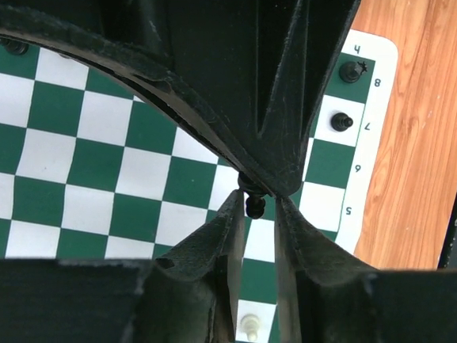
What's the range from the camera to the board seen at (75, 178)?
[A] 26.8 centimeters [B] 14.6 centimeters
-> [A]
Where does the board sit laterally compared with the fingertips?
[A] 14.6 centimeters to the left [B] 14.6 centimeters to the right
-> [A]
